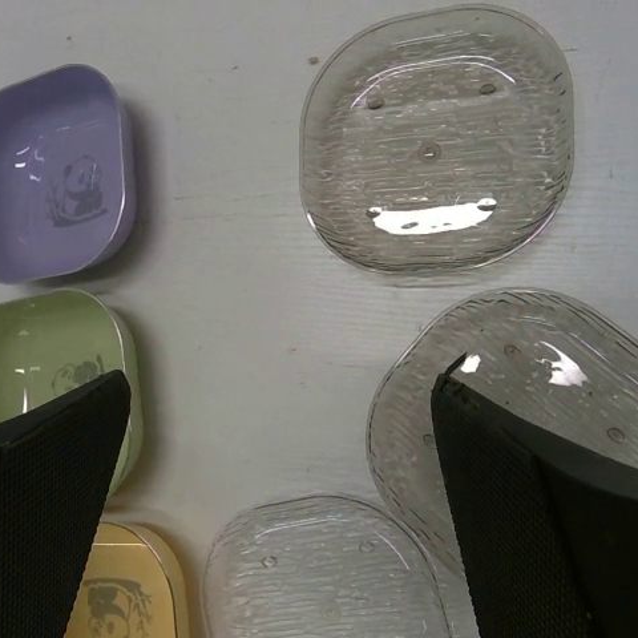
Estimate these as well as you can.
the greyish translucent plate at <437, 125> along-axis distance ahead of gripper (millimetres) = 194
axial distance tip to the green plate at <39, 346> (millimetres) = 152
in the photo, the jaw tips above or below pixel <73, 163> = below
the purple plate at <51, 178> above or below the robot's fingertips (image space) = above
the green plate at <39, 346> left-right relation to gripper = left
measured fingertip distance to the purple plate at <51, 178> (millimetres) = 329
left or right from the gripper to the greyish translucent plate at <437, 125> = right
